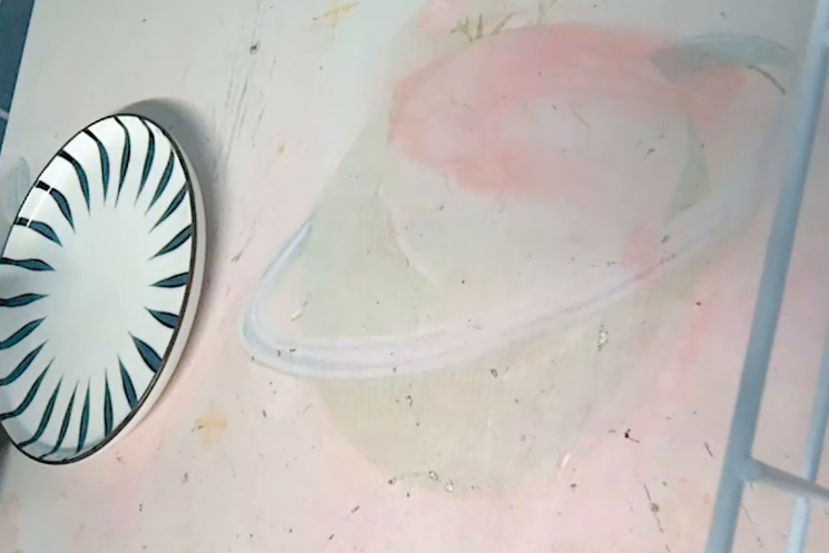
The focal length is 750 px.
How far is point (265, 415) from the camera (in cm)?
38.3
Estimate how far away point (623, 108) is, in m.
0.307
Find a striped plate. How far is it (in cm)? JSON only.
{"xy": [102, 250], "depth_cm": 47.8}
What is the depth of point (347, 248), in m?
0.376
